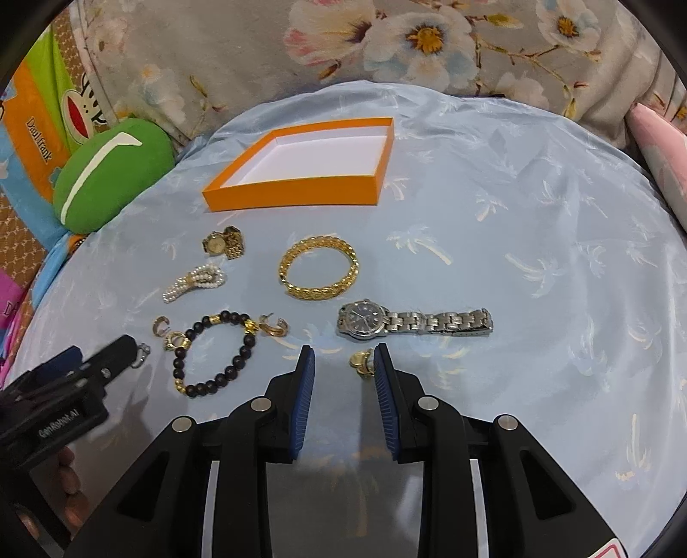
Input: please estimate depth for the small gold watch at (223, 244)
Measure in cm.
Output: roughly 22.6 cm
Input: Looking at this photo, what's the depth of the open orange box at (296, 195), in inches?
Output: roughly 9.9 in
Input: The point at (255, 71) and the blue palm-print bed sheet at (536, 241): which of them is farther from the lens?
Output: the point at (255, 71)
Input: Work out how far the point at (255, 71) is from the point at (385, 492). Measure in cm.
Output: roughly 64.3 cm
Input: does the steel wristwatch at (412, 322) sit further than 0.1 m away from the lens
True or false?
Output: true
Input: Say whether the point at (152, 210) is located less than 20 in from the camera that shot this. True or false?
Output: true
